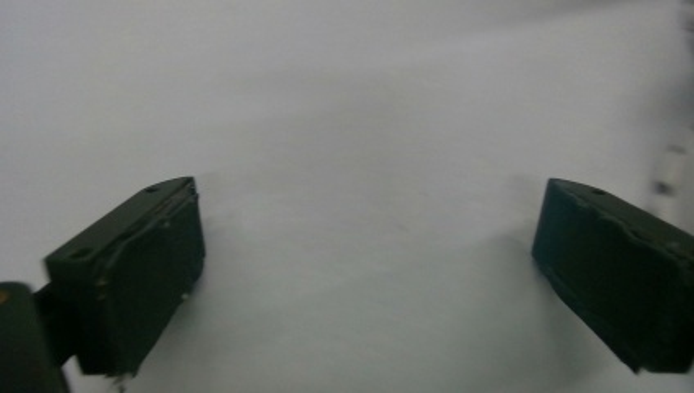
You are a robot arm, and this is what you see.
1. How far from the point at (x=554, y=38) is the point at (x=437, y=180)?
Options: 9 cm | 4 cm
9 cm
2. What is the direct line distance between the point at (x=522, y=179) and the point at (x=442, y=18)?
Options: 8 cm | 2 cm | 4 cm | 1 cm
8 cm
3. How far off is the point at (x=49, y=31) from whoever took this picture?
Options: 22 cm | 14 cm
14 cm
